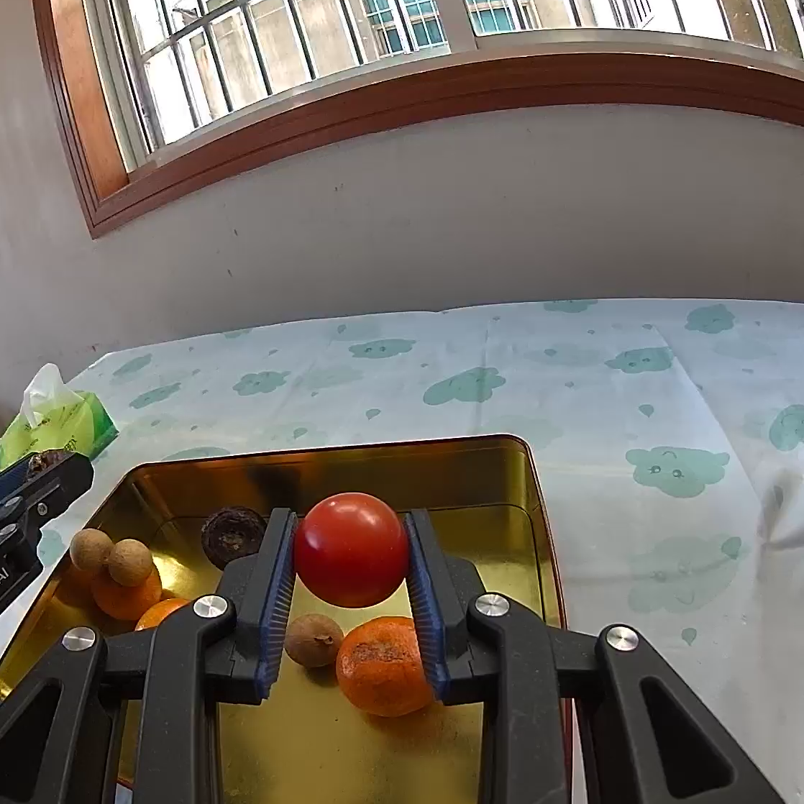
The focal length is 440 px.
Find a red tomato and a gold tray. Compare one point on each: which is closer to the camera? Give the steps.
Red tomato: pixel (349, 541), depth ≈ 10.2 cm
Gold tray: pixel (316, 771), depth ≈ 13.1 cm
Depths: 10.2 < 13.1
Answer: red tomato
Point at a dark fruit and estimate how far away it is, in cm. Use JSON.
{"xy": [233, 531], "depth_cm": 22.7}
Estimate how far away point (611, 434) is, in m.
0.251
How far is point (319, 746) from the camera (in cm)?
14.1
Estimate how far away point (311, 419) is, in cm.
36.0
